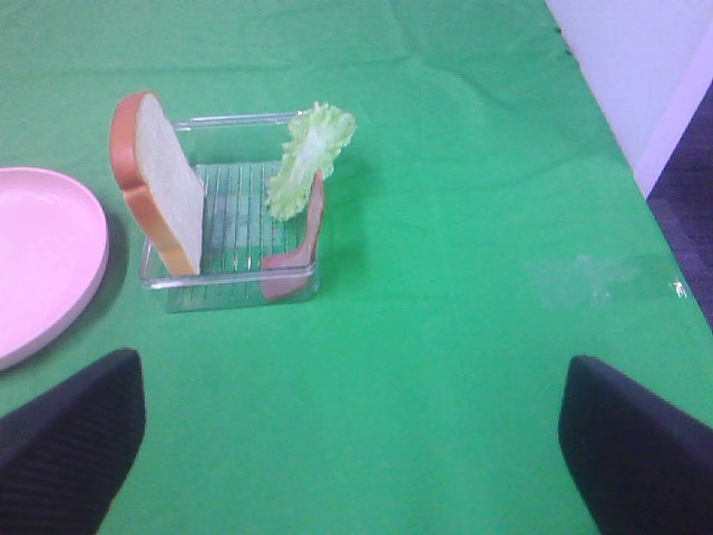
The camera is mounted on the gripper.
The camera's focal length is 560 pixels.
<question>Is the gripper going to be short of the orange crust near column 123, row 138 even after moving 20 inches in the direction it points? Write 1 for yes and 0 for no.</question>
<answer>0</answer>
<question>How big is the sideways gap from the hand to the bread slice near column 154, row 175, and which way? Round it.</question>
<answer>14 centimetres to the left, roughly.</answer>
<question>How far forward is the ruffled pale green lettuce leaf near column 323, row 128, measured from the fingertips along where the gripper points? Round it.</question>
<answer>The ruffled pale green lettuce leaf near column 323, row 128: 39 centimetres.</answer>
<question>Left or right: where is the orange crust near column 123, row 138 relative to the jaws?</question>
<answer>Left.</answer>
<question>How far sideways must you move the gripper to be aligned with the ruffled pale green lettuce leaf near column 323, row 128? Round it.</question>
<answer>2 centimetres to the left to line up with the ruffled pale green lettuce leaf near column 323, row 128.</answer>
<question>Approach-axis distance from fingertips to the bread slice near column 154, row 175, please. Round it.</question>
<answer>Estimated 30 centimetres.</answer>
